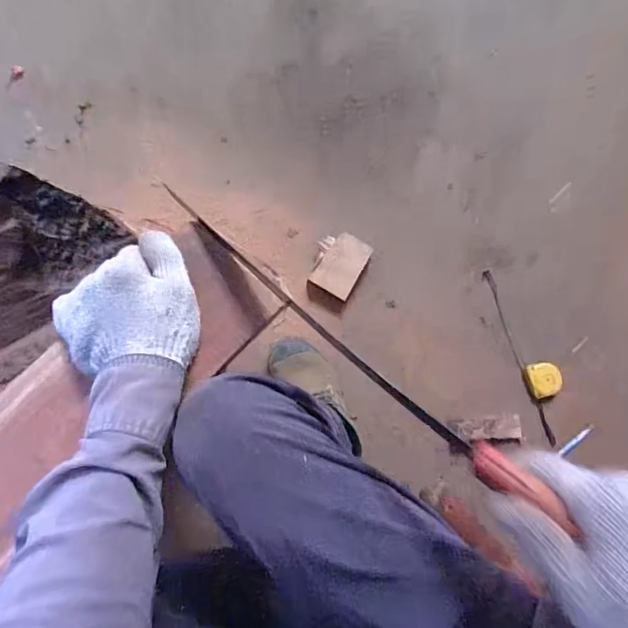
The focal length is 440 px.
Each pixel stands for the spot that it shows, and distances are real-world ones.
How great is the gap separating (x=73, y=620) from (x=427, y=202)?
79.0 cm

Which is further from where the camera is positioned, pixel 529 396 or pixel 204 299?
pixel 529 396

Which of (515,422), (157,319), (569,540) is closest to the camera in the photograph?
(569,540)

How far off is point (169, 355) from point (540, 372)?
691mm

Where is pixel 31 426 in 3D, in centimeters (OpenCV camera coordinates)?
(-25.0, 10.0, 38.7)

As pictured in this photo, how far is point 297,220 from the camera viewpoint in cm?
83.5

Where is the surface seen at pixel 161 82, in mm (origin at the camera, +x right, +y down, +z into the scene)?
(-306, -465, 877)

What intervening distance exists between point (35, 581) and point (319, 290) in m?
0.62

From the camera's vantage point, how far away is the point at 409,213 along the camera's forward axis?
83.5 centimetres

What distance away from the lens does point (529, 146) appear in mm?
862

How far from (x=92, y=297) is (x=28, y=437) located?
0.14 meters

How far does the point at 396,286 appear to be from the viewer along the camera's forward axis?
82.2 centimetres

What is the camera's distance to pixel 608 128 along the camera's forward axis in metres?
0.85

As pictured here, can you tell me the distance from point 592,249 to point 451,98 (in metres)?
0.42

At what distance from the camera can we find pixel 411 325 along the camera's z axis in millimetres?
843

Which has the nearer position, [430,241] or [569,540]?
[569,540]

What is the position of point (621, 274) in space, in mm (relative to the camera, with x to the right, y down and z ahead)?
(599, -77, 850)

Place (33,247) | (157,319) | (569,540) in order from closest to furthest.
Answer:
(569,540), (157,319), (33,247)

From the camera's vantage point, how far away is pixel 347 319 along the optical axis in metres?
0.80

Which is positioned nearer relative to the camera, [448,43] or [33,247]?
[33,247]

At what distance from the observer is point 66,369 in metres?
0.39

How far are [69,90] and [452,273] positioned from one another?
2.648 feet

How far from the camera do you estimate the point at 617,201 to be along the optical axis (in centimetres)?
84.0
